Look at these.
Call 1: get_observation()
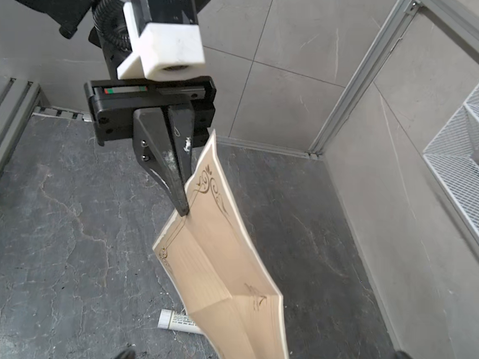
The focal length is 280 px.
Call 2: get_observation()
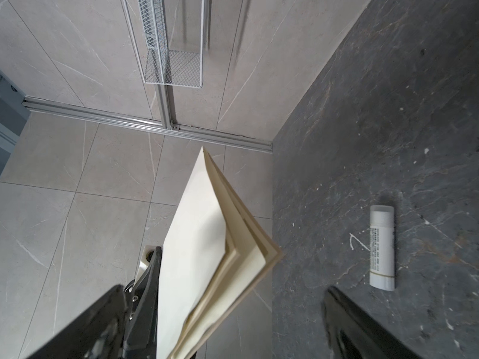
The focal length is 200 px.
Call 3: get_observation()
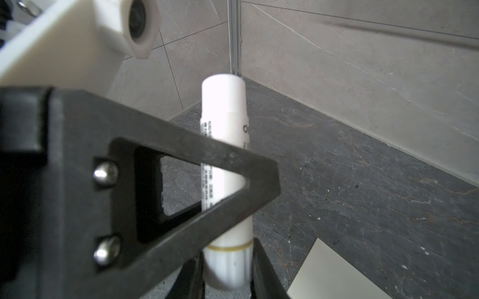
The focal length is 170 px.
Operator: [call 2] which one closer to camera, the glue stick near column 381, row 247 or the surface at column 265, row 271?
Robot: The closer one is the surface at column 265, row 271.
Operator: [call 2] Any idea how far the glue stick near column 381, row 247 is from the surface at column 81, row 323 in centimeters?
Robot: It comes to 31.0 cm.
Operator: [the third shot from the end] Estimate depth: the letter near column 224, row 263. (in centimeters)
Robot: About 19.3 cm from the camera.
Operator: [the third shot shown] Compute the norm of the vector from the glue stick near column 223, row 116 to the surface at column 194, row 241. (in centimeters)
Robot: Around 4.9 cm.
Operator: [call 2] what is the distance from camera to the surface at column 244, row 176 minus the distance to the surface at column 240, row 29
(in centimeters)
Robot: 36.0 cm farther.
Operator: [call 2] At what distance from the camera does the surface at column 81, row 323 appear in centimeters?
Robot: The camera is 6.6 cm from the surface at column 81, row 323.
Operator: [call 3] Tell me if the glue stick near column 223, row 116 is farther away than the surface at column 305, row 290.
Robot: no
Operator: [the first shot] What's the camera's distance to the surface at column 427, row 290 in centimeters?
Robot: Around 48.9 cm.
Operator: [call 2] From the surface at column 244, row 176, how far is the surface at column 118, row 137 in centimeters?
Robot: roughly 51.7 cm
